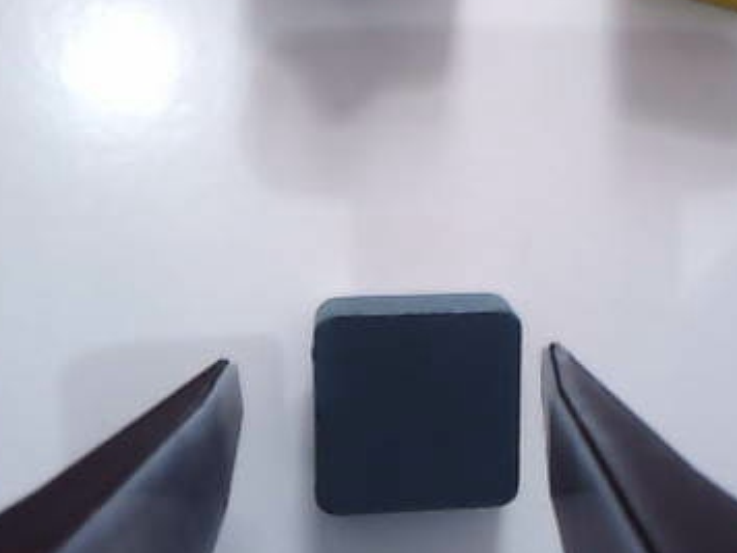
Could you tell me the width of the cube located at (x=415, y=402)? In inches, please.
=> 1.3 inches.
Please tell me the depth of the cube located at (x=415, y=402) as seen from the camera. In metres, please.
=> 0.151 metres.
